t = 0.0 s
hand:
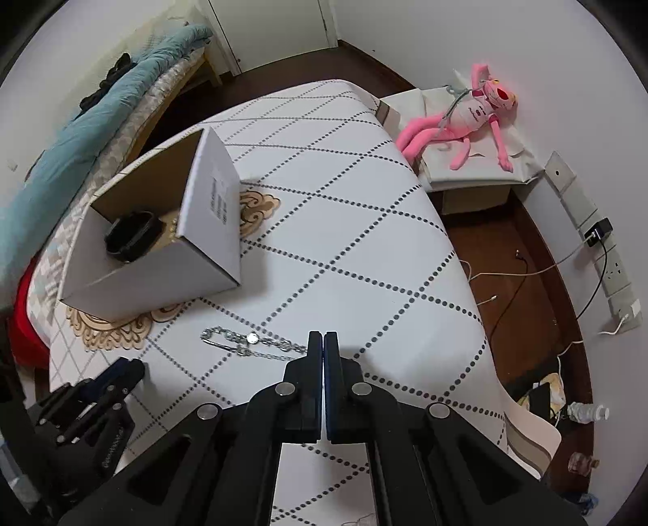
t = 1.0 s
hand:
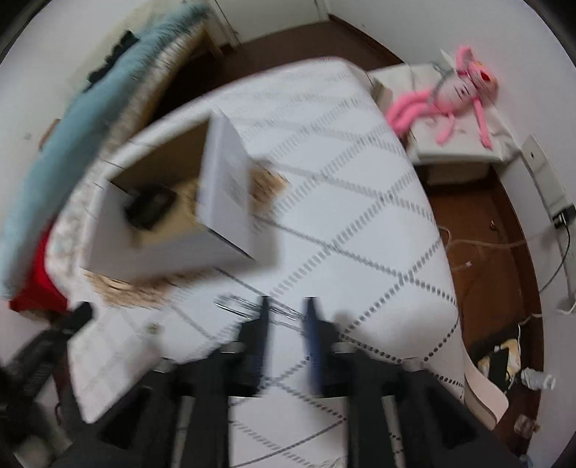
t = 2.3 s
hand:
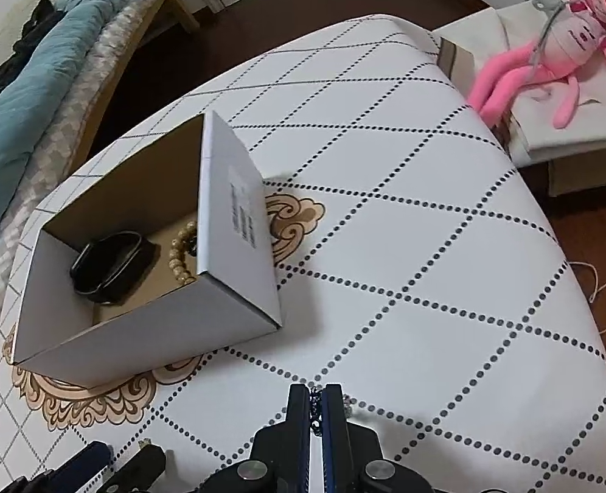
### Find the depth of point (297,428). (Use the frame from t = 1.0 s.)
~12.7 cm

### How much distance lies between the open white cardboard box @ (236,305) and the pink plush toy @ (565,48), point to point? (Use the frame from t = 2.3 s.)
~68.4 cm

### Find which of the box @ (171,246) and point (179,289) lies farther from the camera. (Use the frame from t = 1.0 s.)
point (179,289)

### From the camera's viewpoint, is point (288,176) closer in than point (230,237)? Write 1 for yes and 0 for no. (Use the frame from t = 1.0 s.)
0

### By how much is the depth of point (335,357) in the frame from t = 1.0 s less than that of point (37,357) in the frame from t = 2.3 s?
10.6 cm

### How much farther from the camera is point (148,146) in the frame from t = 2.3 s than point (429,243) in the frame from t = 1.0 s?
7.3 cm

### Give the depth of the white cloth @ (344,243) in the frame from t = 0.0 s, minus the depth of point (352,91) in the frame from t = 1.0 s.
-6.1 cm

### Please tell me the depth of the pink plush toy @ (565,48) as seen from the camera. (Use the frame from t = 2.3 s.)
~46.8 cm

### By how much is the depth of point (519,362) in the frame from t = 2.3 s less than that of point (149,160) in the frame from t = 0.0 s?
2.9 cm

